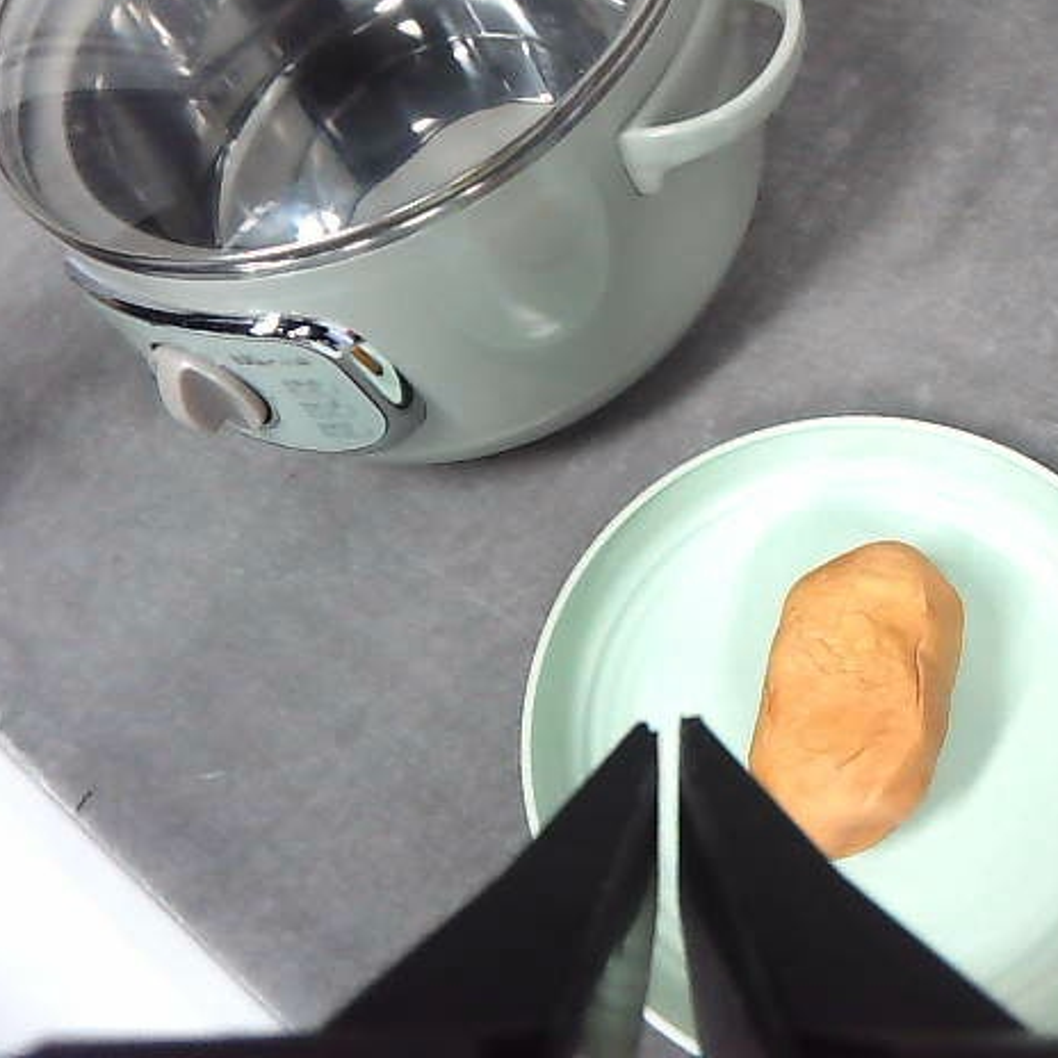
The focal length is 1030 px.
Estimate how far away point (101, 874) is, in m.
0.366
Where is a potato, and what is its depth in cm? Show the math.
Pixel: (865, 648)
Opposite edges: (767, 679), (946, 715)
Size in pixels = sqrt((946 - 767)**2 + (715 - 679)**2) = 183 px
Physical size ~ 4.8 cm
Depth = focal length * physical size / size in pixels = 1030 * 4.8 / 183 = 27.0 cm
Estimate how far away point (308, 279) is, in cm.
28.4
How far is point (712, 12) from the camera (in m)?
0.306
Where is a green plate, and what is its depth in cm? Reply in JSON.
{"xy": [1043, 869], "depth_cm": 29.7}
